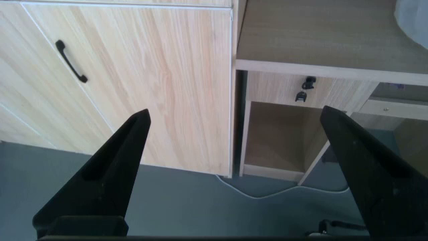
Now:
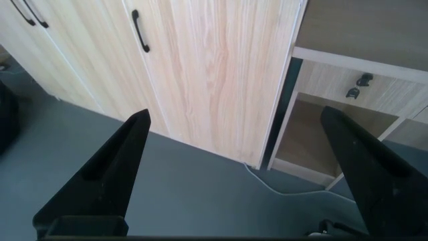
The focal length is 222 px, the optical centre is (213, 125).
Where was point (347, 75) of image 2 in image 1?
[292, 80]
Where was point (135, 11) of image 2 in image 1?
[59, 42]
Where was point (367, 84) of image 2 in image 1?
[312, 87]
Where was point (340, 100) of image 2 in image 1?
[291, 103]
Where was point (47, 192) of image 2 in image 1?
out of view
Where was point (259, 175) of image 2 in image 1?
[232, 183]
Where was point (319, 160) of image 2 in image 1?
[287, 158]
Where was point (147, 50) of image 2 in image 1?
[84, 80]
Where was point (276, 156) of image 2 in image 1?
[245, 163]
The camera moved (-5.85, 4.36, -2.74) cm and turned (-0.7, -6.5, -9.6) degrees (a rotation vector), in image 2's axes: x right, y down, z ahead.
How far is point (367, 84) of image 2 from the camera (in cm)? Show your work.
Match in image 1: (312, 87)
Lens distortion: small
Without the rotation = (312, 87) rotated by (0.7, 6.5, 9.6) degrees = (350, 102)
Disparity in y = 102 - 84 = 18 px
Pixels from centre = 102 - 125 = -23 px
Depth = (focal length · move down - pixels from centre · move ahead) / disparity = (222 · 4.36 - (-23) · (-2.74)) / 18 = (967.92 - 63.02) / 18 = 904.9 / 18 = 50.3 cm
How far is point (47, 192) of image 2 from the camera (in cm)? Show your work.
Match in image 1: out of view, so can't triangulate
Depth by eye ≈ 102.2 cm
